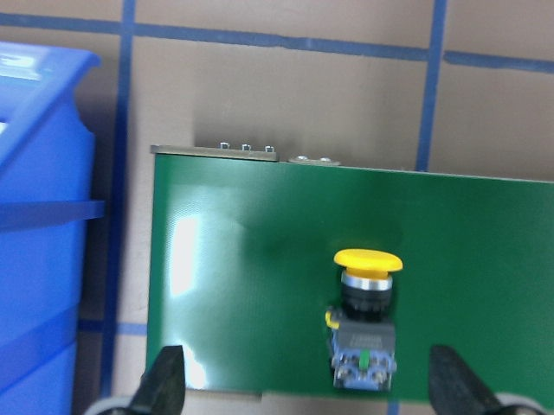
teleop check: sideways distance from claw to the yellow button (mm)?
right 42 millimetres
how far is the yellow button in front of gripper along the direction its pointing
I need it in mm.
roughly 86 millimetres
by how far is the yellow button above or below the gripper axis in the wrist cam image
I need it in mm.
up 14 millimetres
